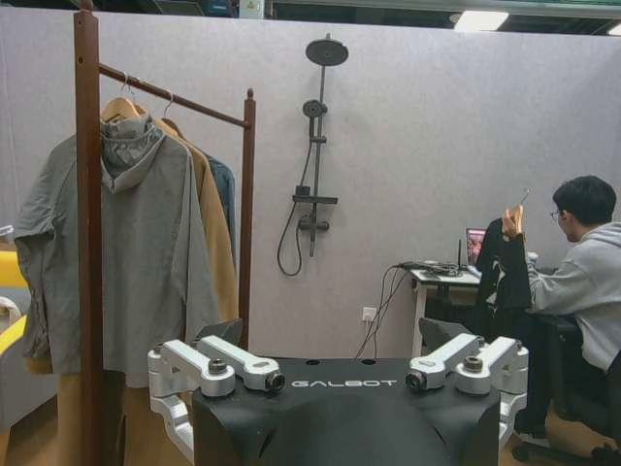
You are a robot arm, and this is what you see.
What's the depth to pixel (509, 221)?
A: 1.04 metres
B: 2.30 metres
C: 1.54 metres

C

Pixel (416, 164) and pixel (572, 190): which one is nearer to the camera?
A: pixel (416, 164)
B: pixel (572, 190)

B

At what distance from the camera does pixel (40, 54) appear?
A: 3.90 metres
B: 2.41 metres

B

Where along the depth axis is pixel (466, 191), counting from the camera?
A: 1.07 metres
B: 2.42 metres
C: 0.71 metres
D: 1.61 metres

B

